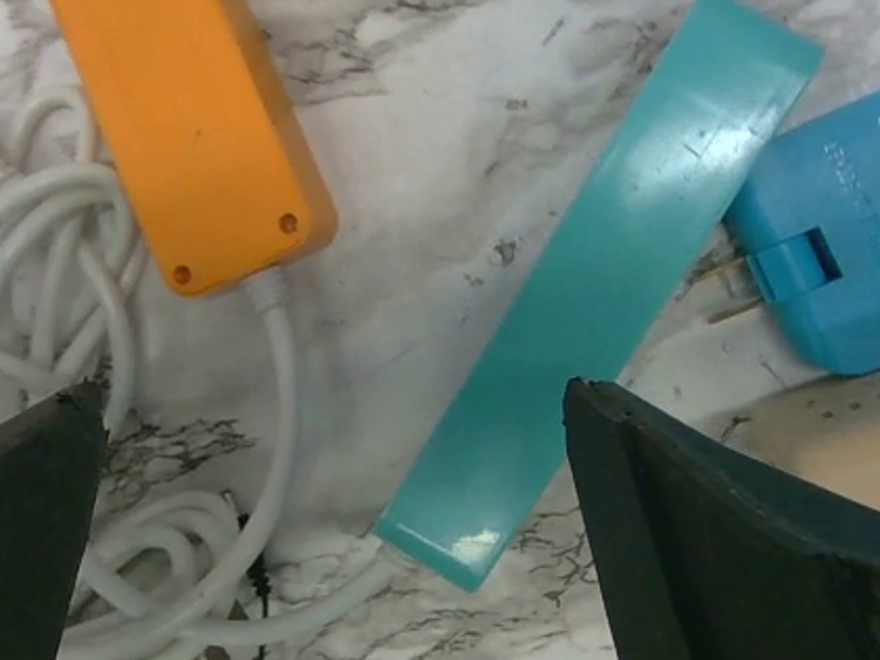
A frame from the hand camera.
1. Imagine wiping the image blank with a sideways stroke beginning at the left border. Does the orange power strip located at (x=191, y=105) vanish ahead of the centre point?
yes
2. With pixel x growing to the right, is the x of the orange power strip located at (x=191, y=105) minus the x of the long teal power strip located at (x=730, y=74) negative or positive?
negative
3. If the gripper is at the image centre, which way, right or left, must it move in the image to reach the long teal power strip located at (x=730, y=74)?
right
